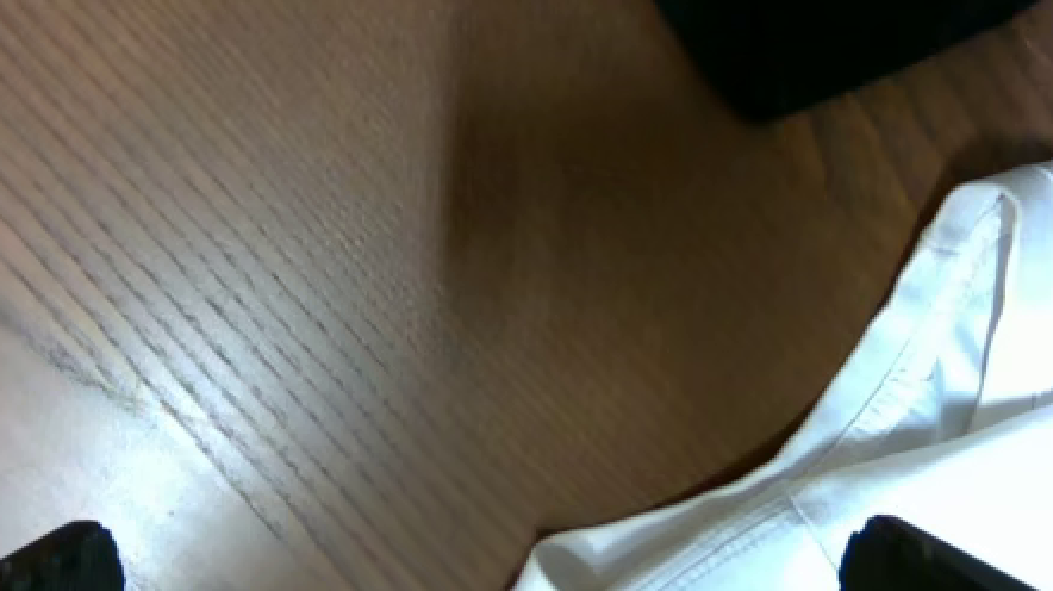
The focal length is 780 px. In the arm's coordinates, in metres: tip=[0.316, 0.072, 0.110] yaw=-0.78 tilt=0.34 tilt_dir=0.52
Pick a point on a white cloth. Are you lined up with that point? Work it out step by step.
White cloth: pixel (1027, 418)
Where the gripper would land: (440, 353)
Error right in the picture ~ 0.166 m
Error up in the picture ~ -0.017 m
Picture right, in the arm's axes = (cos(yaw), sin(yaw)) = (cos(-0.78), sin(-0.78)) = (0.711, -0.703)
Picture up, in the arm's axes = (-sin(yaw), cos(yaw)) = (0.703, 0.711)
Move = error right * picture right + error up * picture up = 0.166 * (0.711, -0.703) + (-0.017) * (0.703, 0.711) = (0.106, -0.129) m
New position = tip + move = (0.316, 0.072) + (0.106, -0.129) = (0.422, -0.057) m
Length of the move = sqrt(0.106**2 + (-0.129)**2) = 0.167 m
Lined up (within 0.02 m)? 0.167 >= 0.02, so no
